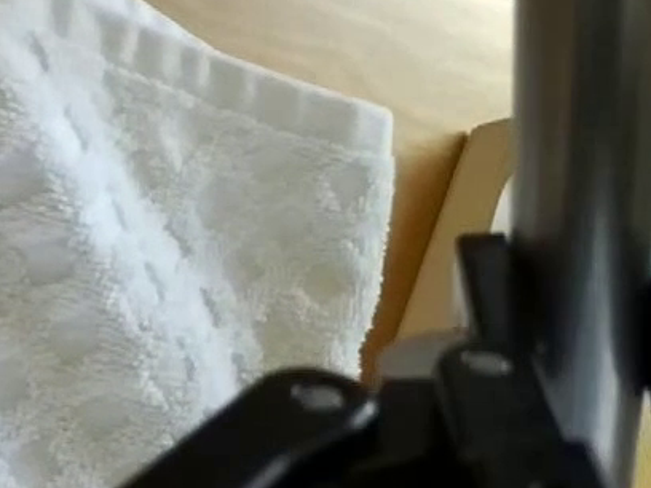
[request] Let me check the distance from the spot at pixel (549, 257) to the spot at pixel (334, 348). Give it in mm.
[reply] ~153 millimetres
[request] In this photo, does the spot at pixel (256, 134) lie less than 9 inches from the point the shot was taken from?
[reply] No
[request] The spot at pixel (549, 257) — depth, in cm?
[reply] ~15.2 centimetres
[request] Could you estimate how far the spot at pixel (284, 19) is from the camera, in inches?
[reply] ~13.7 inches
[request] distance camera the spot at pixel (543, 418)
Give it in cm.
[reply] ~11.2 centimetres
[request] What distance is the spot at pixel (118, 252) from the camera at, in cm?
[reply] ~25.4 centimetres
